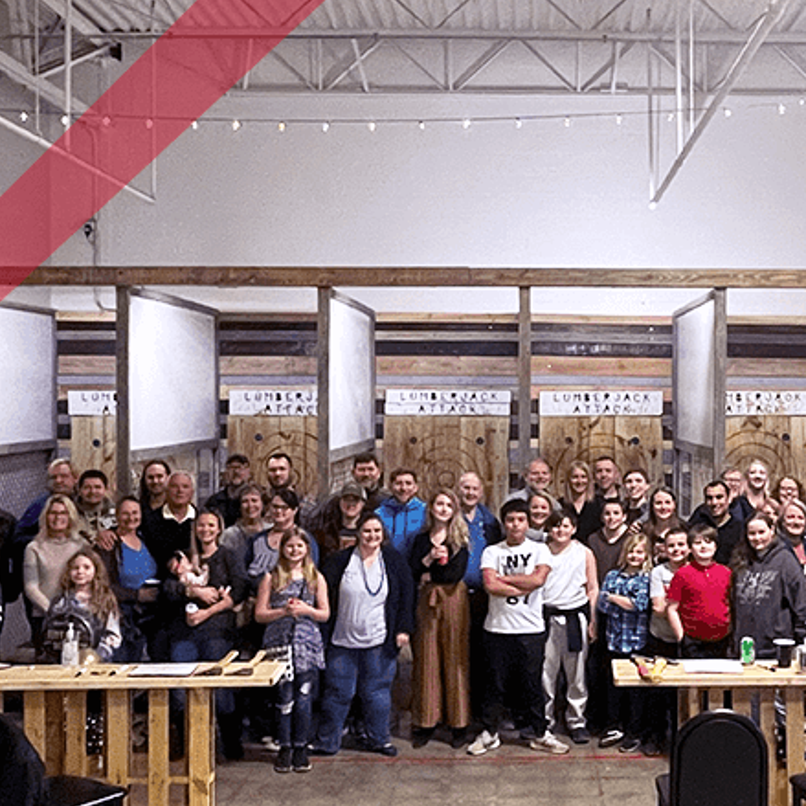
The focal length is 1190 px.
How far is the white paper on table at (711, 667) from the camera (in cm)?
520.3
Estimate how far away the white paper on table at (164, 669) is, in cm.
502.7
